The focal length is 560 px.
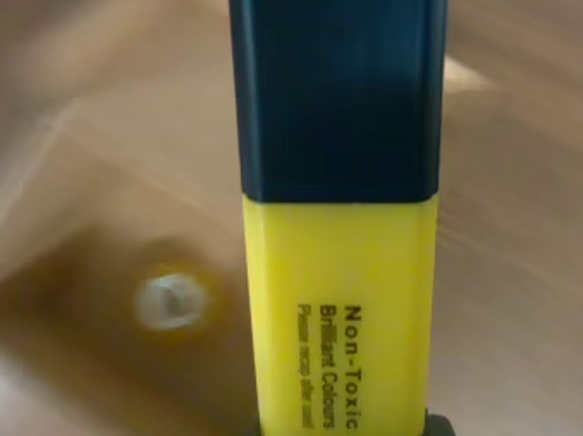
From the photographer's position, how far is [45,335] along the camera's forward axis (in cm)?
41.2

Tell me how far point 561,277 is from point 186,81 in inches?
11.64

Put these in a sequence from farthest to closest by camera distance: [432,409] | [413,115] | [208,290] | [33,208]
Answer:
1. [33,208]
2. [208,290]
3. [432,409]
4. [413,115]

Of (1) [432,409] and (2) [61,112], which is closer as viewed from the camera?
(1) [432,409]

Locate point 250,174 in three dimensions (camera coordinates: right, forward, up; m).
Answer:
(-0.005, 0.066, 0.005)

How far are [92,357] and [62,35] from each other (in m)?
0.24

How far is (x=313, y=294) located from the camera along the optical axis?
0.07m

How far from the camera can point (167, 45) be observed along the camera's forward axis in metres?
0.42

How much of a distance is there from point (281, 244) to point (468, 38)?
364mm

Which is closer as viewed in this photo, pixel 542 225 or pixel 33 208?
pixel 542 225

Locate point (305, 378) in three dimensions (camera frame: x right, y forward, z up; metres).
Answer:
(0.002, 0.073, -0.021)

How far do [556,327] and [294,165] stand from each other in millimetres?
348

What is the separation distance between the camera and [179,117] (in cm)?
41.3

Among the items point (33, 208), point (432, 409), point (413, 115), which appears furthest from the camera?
point (33, 208)

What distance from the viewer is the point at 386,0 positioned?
59 millimetres

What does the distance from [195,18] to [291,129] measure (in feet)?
1.26

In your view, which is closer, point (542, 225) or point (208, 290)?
point (542, 225)

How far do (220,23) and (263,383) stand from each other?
14.95 inches

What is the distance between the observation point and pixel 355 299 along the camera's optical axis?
6.9 cm

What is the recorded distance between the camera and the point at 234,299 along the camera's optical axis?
39.2cm

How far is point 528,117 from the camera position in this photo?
37.1cm

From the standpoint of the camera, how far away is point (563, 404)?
1.142 feet

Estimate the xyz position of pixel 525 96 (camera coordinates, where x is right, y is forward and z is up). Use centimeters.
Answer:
(16.2, 37.3, 8.4)
